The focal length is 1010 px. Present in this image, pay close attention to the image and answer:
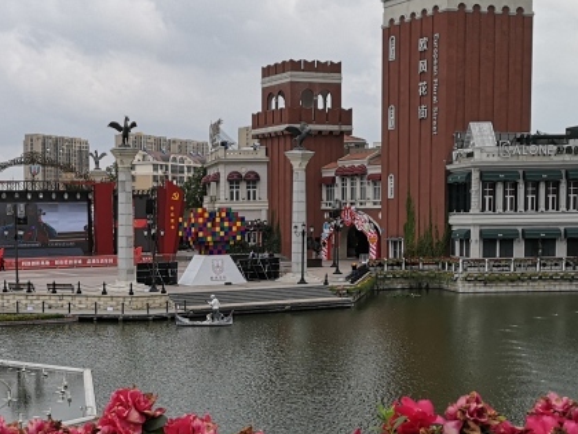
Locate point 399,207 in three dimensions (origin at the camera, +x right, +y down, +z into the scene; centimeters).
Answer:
(539, -42, 5193)

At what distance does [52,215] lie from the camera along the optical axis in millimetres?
49450

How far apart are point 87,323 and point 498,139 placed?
987 inches

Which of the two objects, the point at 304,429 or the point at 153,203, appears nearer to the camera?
the point at 304,429

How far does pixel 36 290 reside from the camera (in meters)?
37.7

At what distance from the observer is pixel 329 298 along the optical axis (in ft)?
126

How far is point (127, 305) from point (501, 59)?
83.2 ft

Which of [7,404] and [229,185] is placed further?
[229,185]

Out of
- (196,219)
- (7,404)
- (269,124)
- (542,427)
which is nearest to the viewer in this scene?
(542,427)

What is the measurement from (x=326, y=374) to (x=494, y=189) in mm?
27586

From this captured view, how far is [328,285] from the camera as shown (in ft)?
137

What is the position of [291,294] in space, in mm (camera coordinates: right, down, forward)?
(54, 2993, 39567)

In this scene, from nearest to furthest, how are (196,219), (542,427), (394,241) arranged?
(542,427) < (196,219) < (394,241)

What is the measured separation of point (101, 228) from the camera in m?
50.8

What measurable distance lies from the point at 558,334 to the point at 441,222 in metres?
19.2

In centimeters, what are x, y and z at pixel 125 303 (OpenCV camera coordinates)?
(-551, 293, 3397)

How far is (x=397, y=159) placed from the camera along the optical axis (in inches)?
2079

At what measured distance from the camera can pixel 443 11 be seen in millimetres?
49799

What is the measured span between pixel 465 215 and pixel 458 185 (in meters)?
1.60

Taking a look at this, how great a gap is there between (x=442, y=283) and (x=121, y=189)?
1549 cm

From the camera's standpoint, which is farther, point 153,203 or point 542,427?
point 153,203

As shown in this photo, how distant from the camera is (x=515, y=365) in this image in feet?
79.8

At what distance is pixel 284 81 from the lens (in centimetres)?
6058
